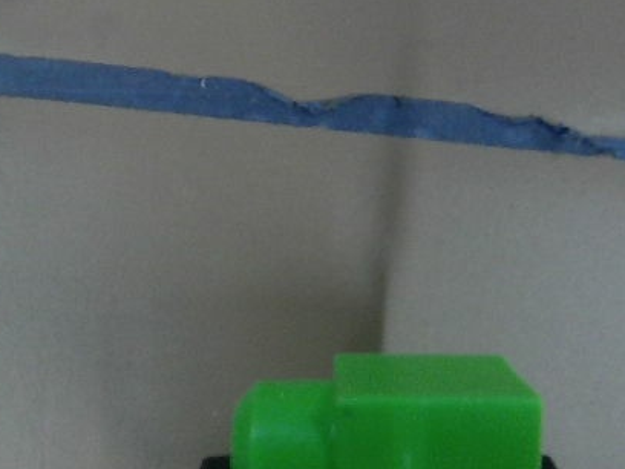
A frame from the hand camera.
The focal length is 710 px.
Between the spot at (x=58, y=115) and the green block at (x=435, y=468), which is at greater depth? spot at (x=58, y=115)
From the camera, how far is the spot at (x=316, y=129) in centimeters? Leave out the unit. 18.2
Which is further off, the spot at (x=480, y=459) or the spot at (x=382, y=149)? spot at (x=382, y=149)
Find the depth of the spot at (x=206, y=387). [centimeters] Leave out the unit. 18.8
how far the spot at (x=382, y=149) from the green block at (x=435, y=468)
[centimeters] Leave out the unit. 8.3
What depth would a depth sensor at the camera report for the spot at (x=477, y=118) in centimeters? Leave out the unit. 18.3
